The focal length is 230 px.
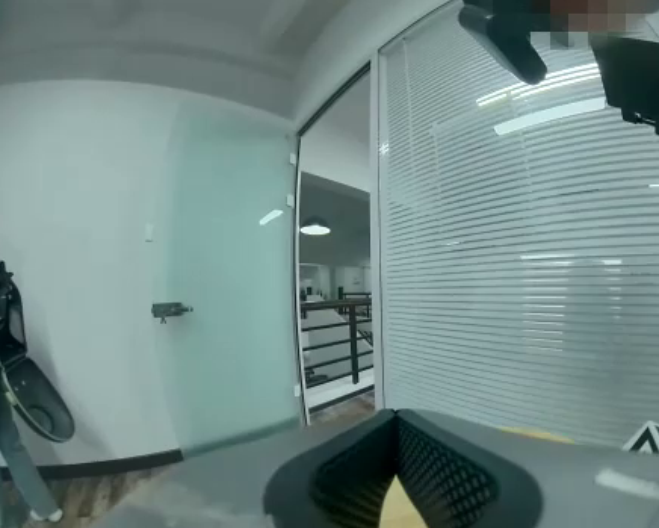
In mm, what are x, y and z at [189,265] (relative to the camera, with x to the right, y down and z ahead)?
(-847, -5, 1344)

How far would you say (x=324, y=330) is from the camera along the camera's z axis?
2.100 m

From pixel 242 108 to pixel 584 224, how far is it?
2.063 m

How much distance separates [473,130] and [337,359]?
6.781 ft

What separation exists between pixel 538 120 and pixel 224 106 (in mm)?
1867

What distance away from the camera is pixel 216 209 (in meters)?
1.452

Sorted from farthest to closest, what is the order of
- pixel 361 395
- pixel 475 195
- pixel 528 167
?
pixel 361 395 → pixel 475 195 → pixel 528 167

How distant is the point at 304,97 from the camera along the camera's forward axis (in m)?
1.681

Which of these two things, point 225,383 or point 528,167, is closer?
point 528,167

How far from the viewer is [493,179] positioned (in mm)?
546

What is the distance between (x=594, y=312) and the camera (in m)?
0.295

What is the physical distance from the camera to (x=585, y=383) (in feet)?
0.923

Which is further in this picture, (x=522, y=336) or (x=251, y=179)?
(x=251, y=179)

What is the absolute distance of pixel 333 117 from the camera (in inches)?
77.54

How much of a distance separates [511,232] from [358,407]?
194.6 centimetres

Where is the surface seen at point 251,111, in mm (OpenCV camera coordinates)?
(-626, -1144, 1605)

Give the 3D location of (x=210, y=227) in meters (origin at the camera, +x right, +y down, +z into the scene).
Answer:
(-0.748, -0.233, 1.426)

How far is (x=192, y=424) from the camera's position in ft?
3.910

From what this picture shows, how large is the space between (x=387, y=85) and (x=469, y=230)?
2.778 ft

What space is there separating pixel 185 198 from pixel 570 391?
6.427 feet

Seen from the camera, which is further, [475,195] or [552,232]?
[475,195]

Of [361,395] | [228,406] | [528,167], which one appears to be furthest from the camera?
[361,395]

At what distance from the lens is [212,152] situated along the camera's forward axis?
1454mm
